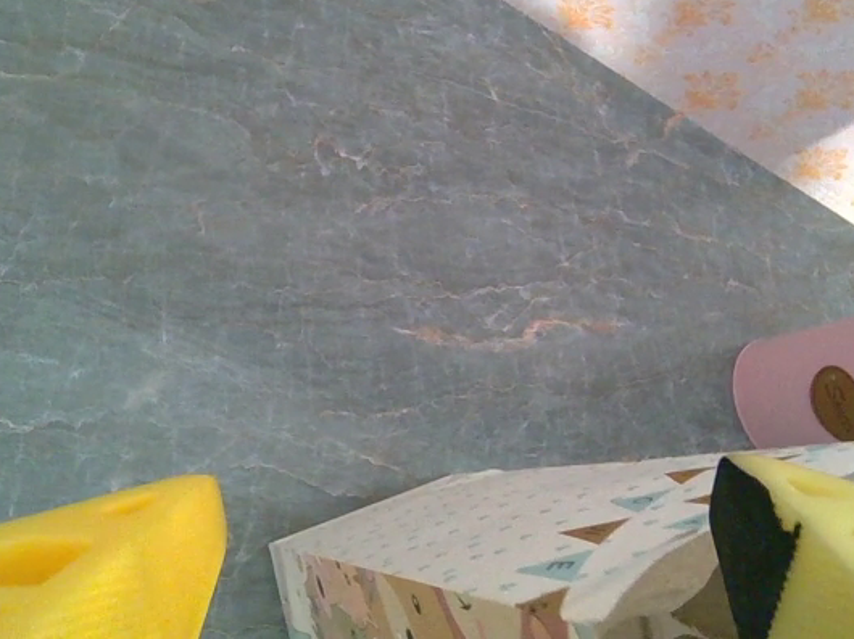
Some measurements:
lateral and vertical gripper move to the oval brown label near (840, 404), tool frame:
Right by 0.25 m, then down by 0.21 m
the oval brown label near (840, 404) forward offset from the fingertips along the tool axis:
0.27 m
